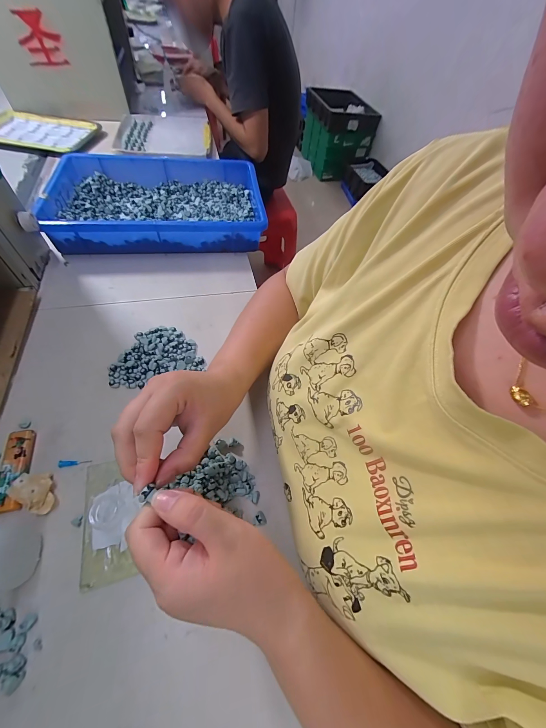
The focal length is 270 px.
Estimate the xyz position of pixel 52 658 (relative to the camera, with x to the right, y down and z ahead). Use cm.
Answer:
(-17.2, 23.1, 21.5)

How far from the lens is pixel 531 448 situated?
0.407 feet

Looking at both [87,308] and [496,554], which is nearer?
[496,554]

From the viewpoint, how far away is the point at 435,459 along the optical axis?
0.158 meters

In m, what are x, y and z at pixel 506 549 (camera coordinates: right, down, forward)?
(0.110, 0.088, 0.130)

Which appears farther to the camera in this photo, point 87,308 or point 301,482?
point 87,308

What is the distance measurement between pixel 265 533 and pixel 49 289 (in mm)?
468

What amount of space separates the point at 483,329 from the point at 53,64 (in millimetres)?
1187

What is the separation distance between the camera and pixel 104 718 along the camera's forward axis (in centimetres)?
20.0

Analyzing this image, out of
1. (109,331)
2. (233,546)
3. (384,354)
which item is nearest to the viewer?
(233,546)

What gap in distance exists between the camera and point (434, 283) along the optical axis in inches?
6.94

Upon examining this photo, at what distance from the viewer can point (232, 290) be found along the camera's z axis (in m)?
0.461

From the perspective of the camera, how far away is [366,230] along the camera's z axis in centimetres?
22.5

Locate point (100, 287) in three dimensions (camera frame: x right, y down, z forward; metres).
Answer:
(-0.277, -0.123, 0.439)

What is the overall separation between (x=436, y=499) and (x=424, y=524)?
1.5 cm

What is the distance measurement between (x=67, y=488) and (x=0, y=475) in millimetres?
63

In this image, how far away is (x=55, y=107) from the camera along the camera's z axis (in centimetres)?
85.5

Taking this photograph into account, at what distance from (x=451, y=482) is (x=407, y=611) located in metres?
0.080

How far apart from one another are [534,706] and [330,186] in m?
2.933

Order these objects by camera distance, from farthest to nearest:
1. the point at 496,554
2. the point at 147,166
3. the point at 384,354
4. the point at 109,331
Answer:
the point at 147,166, the point at 109,331, the point at 384,354, the point at 496,554

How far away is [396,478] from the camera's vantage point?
0.579 feet

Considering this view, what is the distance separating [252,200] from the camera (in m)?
0.582

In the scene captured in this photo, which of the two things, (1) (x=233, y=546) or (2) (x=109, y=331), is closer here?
(1) (x=233, y=546)
